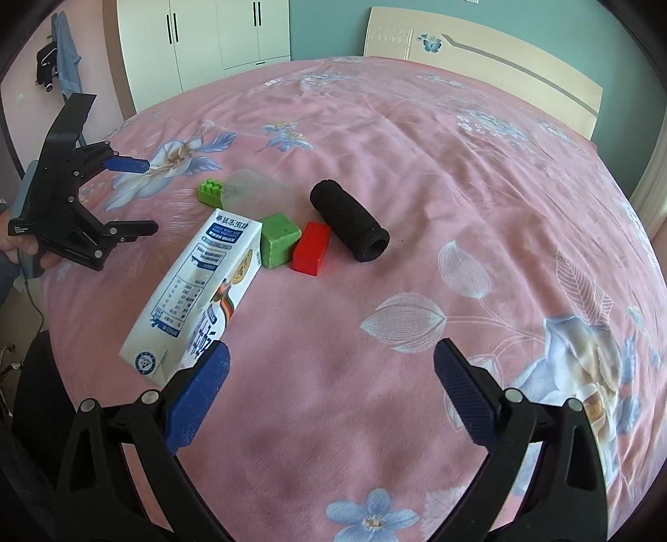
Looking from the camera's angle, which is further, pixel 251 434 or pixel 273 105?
pixel 273 105

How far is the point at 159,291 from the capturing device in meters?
0.12

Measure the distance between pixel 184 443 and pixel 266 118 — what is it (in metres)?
0.47

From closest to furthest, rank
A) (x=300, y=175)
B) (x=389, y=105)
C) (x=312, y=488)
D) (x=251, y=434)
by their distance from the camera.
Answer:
(x=312, y=488) → (x=251, y=434) → (x=300, y=175) → (x=389, y=105)

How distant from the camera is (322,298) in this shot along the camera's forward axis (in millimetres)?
181

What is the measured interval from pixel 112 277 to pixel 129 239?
0.04 metres

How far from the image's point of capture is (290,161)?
28.9cm

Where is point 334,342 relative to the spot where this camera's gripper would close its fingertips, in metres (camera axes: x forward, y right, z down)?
(0.029, 0.001, 0.007)

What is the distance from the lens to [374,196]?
9.96 inches

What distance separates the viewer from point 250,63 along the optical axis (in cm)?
160.9

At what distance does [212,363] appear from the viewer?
9.3 centimetres

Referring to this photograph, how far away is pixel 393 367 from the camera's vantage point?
145 mm

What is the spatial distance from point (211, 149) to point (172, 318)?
11.74 inches

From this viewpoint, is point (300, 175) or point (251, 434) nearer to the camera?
point (251, 434)

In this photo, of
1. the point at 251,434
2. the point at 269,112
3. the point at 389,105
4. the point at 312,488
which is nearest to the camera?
the point at 312,488

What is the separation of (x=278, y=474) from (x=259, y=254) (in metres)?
0.15

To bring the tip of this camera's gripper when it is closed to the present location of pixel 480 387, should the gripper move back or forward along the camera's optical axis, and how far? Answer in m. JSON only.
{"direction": "back", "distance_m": 0.060}

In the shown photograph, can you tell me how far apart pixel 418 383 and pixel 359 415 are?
0.04m

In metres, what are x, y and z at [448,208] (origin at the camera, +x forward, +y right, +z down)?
(0.242, 0.124, -0.069)

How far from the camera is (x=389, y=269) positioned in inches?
7.64

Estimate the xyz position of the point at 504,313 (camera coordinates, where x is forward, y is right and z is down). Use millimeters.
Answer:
(162, 134, 31)

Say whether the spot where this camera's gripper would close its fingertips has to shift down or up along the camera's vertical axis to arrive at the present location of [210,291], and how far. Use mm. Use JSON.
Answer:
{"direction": "up", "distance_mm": 27}

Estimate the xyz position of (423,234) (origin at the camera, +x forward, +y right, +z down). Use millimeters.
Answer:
(216, 83, -35)

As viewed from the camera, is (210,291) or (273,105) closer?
(210,291)

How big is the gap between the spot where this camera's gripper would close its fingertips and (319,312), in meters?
0.05

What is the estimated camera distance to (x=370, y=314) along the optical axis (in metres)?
0.17

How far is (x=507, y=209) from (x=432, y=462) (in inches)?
11.10
